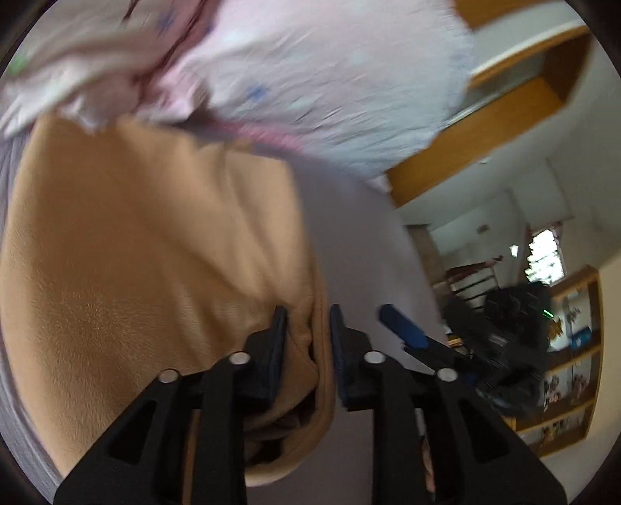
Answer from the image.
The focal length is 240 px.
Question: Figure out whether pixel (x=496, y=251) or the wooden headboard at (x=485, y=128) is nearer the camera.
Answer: The wooden headboard at (x=485, y=128)

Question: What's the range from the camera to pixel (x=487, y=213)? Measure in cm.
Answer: 312.9 cm

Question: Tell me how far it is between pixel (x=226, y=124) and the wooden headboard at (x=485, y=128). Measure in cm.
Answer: 171.8 cm

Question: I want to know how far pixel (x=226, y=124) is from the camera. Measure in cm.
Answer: 20.5 cm

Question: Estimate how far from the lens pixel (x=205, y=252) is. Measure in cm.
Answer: 13.3 cm

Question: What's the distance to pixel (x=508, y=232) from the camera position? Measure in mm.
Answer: 2894 mm

